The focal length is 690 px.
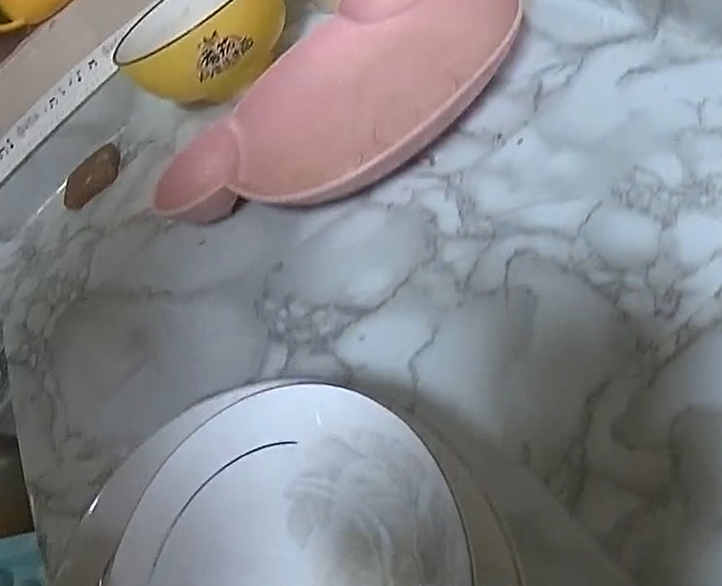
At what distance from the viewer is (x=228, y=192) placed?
0.376 m

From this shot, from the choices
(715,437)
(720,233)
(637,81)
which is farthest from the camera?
(637,81)

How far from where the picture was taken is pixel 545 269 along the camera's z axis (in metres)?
0.272

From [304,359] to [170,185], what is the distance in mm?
163

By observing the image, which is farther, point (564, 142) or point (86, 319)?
point (86, 319)

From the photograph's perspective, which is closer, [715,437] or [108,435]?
[715,437]

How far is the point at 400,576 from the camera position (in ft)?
0.552

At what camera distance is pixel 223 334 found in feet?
1.120

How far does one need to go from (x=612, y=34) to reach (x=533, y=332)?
0.201 metres

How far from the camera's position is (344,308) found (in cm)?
31.1

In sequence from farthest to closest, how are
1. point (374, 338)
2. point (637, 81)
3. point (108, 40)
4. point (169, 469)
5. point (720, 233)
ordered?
point (108, 40)
point (637, 81)
point (374, 338)
point (720, 233)
point (169, 469)

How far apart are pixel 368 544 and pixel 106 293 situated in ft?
1.004

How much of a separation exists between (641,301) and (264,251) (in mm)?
197

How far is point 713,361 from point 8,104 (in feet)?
1.792

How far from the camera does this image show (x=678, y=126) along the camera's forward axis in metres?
0.289

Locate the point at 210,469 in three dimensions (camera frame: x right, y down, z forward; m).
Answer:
(-0.049, 0.055, 0.215)

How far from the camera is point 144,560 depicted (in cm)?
20.9

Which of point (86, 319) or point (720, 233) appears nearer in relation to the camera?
point (720, 233)

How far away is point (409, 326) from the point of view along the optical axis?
287 mm

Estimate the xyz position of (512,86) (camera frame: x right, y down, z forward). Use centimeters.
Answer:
(7.7, -11.3, 35.8)

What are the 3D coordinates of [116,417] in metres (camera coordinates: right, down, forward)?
(-0.130, 0.060, 0.348)

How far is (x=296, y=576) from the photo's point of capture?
0.186m

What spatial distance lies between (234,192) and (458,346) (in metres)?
0.174
